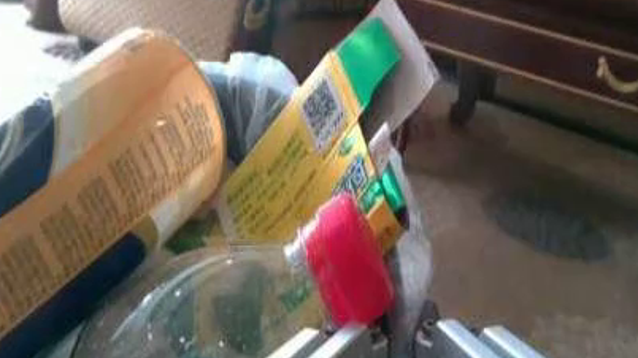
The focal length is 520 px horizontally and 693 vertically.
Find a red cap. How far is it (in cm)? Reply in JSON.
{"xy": [349, 262], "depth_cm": 16.1}
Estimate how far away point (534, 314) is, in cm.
106.5
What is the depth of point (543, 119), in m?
2.502
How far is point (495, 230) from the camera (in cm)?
136.9
